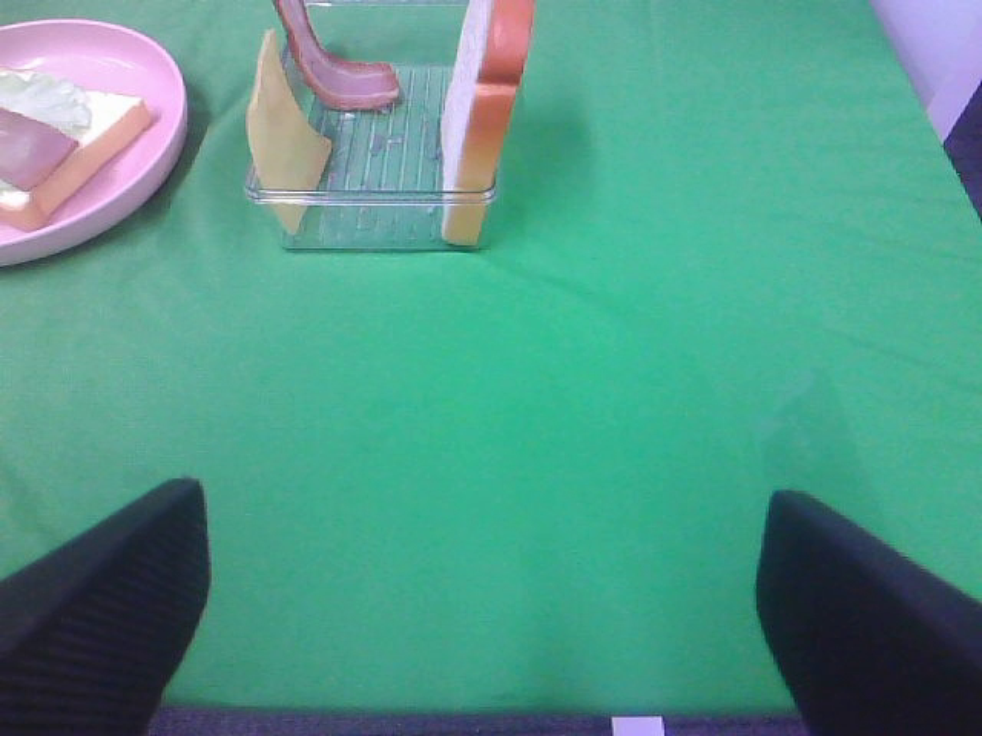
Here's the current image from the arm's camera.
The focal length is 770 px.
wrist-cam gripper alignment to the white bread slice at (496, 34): 0.8 cm to the right / 7.7 cm up
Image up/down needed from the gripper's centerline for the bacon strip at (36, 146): up
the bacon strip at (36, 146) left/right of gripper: left
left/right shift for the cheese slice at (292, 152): 10.5 cm to the left
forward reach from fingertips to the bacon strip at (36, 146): 35.0 cm
